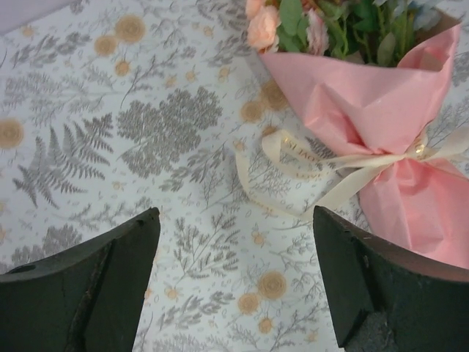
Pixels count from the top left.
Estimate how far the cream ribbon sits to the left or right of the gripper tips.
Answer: Right by 16.6 centimeters
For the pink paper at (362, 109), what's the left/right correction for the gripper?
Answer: Right by 13.2 centimeters
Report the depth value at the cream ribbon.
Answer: 35.6 centimeters
